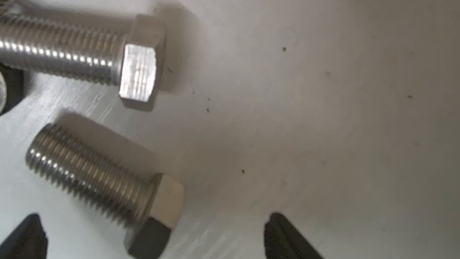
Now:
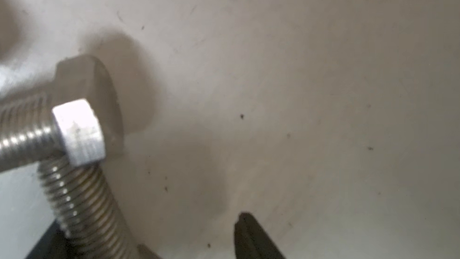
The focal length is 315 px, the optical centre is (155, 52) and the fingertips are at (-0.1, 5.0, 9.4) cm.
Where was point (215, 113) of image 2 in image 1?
[258, 45]
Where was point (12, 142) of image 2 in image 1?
[79, 54]
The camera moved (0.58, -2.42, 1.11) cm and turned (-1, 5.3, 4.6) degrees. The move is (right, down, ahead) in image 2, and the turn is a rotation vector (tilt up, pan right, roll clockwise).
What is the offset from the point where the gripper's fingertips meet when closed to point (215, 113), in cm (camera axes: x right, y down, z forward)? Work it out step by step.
Match in image 1: (258, 45)
Lens distortion: small
With the camera's turn undone = (258, 45) rotated by (1, -5.3, -4.6) degrees = (226, 33)
Parallax in y = 33 - 113 = -80 px
Pixels from centre = 33 - 52 = -19 px
Depth = (focal length * move down - pixels from centre * move ahead) / parallax = (315 * (-2.42) - (-19) * 1.11) / (-80) = (-762.3 - (-21.09)) / (-80) = -741.21 / (-80) = 9.3 cm
Right of the camera = (x - centre x) * depth / focal length = (215 - 155) * 9.3 / 315 = 1.8 cm
Down from the camera = (y - centre y) * depth / focal length = (113 - 52) * 9.3 / 315 = 1.8 cm
Offset = (right, down, depth) - fingertips = (1.8, 1.8, 9.3) - (-0.1, 5.0, 9.4) = (1.9, -3.2, -0.1) cm
Between the fingers? no
